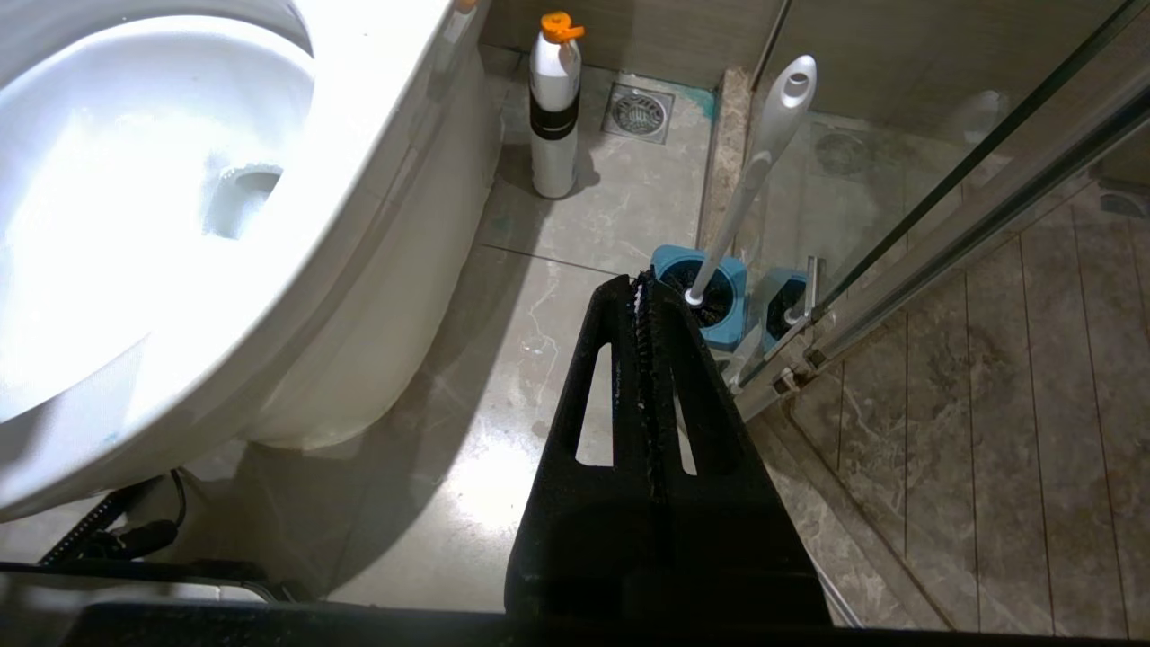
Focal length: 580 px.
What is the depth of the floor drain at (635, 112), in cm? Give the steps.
Physical size ≈ 9.6 cm
Edge pixels: (607, 107), (667, 119)
Apparent size = √((667 - 607)² + (119 - 107)²) = 61 px
Distance = focal length × physical size / apparent size = 580 × 9.6 / 61 = 91.3 cm
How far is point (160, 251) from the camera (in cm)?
51.4
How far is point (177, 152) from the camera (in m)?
0.532
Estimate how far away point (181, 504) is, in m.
0.661
